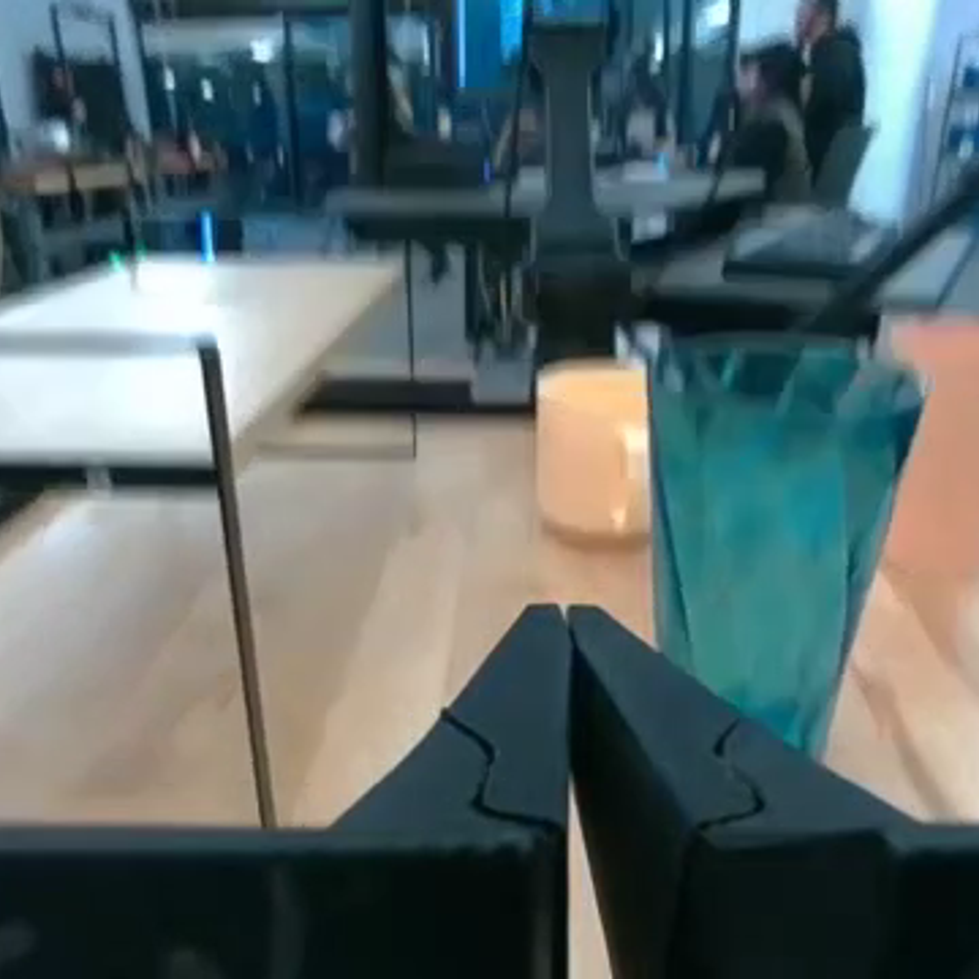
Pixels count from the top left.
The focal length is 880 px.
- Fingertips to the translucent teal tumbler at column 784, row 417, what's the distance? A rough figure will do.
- 17 cm.
